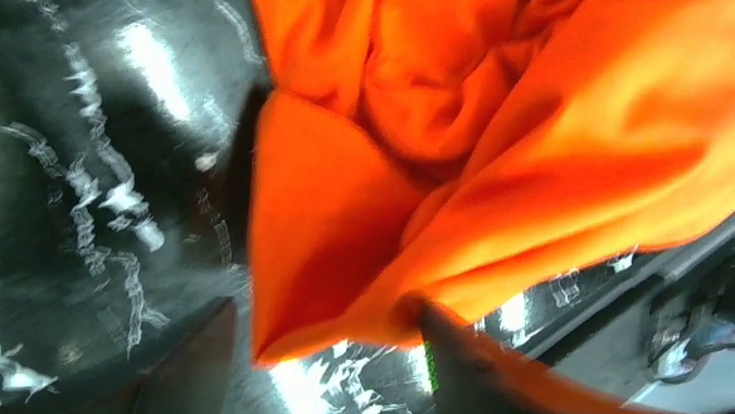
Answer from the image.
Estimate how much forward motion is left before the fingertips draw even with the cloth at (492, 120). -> It's 5.3 cm.
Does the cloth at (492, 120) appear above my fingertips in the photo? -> Yes.
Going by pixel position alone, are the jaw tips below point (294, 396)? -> No.
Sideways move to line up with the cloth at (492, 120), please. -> 5.3 cm to the right.
